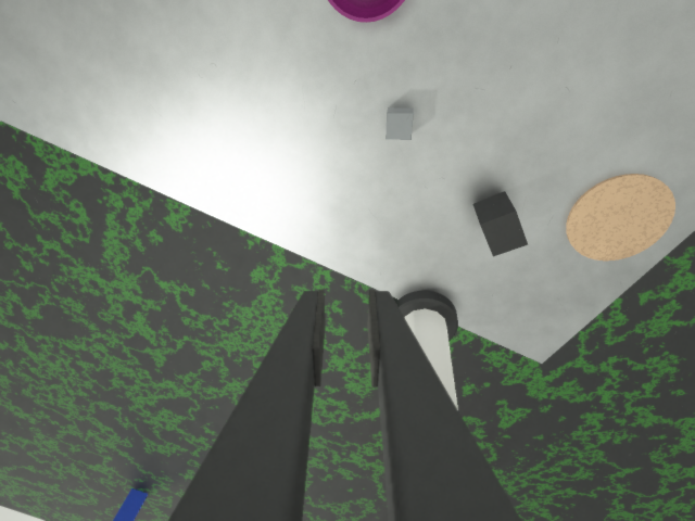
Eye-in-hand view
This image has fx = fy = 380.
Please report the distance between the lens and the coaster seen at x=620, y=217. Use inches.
16.2

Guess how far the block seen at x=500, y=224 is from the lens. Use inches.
15.1

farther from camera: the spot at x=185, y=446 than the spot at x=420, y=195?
yes

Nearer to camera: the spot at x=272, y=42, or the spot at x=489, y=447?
spot at x=272, y=42

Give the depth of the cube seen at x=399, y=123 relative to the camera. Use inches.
14.5

